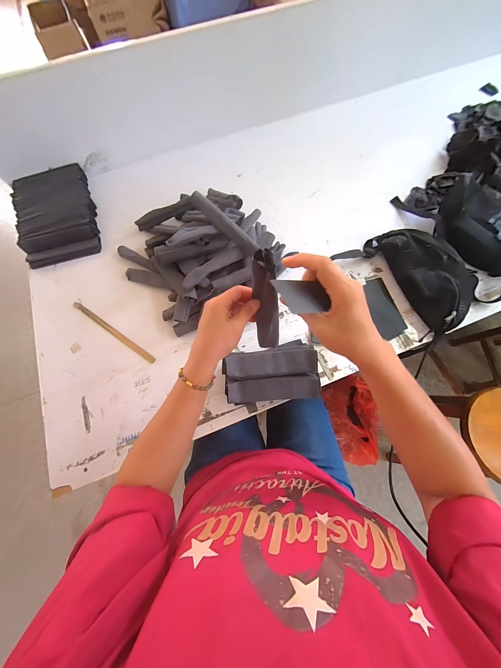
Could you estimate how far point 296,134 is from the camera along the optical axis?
787mm

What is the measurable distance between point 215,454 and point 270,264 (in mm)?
467

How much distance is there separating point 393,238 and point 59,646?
2.668 ft

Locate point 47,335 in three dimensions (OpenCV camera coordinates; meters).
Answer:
(-0.501, 0.004, 0.586)

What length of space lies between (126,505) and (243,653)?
0.674 ft

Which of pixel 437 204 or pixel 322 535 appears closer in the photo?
pixel 322 535

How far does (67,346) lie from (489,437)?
1243mm

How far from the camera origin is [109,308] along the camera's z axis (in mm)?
618

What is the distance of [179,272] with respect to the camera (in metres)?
0.58

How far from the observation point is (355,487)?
1.14 metres

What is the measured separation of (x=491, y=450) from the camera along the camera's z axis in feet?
2.46

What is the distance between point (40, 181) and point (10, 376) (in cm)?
138.2

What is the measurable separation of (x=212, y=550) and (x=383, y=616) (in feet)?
0.48

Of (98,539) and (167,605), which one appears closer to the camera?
(167,605)

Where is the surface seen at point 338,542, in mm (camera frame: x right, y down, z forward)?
(90, 214, 244)

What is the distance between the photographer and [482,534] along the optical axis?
23.4 cm

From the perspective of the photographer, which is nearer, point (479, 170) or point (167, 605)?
point (167, 605)

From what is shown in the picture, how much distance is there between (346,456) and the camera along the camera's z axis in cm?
99.2

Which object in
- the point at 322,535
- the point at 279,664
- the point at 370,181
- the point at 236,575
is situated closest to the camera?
the point at 279,664

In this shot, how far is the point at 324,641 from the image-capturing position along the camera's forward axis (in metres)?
0.17

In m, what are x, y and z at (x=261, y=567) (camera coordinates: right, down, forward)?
(0.010, 0.213, 0.217)

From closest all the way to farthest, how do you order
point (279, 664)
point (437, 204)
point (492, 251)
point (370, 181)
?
1. point (279, 664)
2. point (492, 251)
3. point (437, 204)
4. point (370, 181)

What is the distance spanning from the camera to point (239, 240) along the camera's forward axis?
0.55 metres
